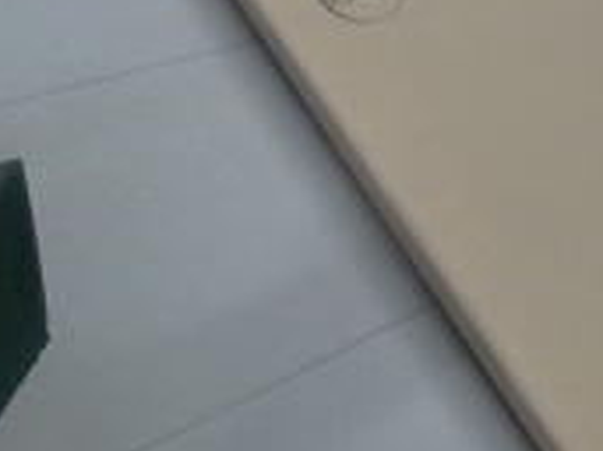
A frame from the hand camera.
The segment joining the surface at <287, 410> and the surface at <290, 110> has a length of 3 in.
Relative to the camera, the surface at <290, 110> sits at a depth of 9 in.
In this image, the depth of the surface at <453, 132> is roughly 9 in.
In this image, the depth of the surface at <594, 184> is roughly 9 in.
Depth-wise, the surface at <315, 220> exceeds the surface at <287, 410> by 1 in.
In this image, the depth of the surface at <520, 424> is roughly 7 in.
The surface at <79, 125> sits 8 in from the camera.
